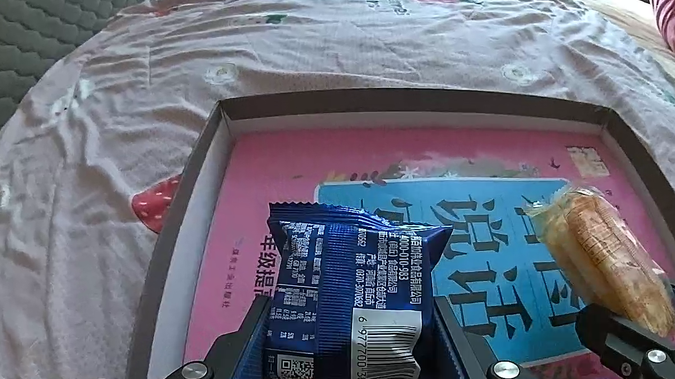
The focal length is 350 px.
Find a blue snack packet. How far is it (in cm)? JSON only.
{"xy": [351, 342], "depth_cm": 9.9}
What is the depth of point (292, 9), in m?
0.39
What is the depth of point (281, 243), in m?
0.12
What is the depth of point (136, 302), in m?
0.16
